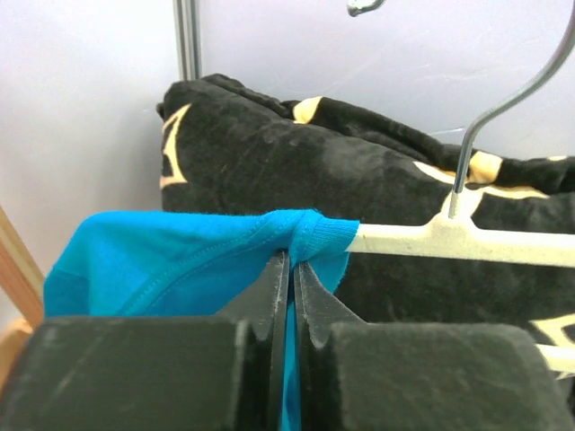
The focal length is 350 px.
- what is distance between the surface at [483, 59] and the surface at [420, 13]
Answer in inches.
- About 3.8in.
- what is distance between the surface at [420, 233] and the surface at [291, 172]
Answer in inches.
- About 11.6in.
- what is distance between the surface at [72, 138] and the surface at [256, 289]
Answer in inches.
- About 21.2in.
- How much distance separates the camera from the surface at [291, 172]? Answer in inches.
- About 16.1in.
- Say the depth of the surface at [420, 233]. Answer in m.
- About 0.123m.
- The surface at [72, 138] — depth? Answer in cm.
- About 51.4cm.
